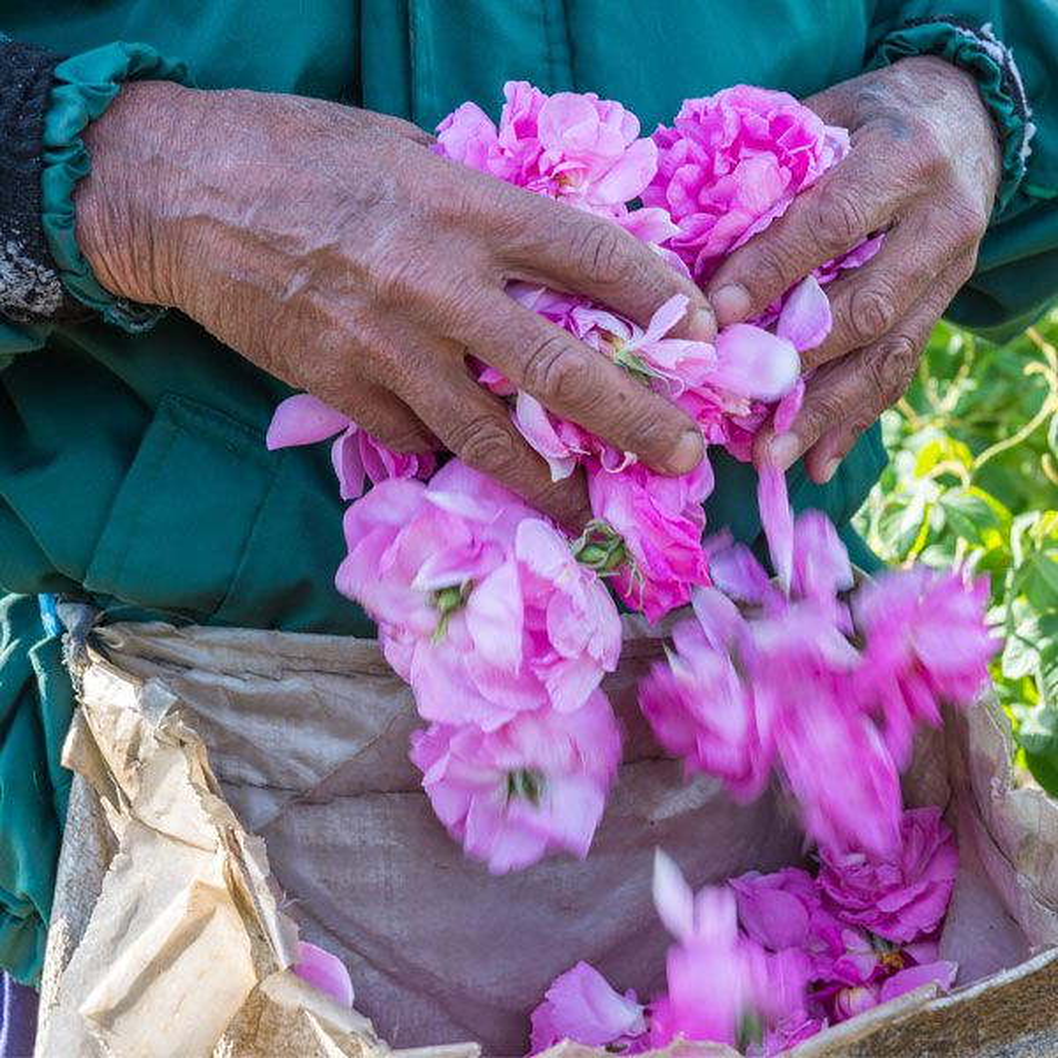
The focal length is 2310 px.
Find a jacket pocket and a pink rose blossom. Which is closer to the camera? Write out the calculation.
Jacket pocket: pixel (184, 512), depth ≈ 69.8 cm
Pink rose blossom: pixel (478, 598), depth ≈ 63.4 cm
Depths: 63.4 < 69.8
Answer: pink rose blossom
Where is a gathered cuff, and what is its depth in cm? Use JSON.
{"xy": [73, 163], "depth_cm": 64.0}
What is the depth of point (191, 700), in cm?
70.9
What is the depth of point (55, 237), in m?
0.64
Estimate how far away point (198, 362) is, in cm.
70.5
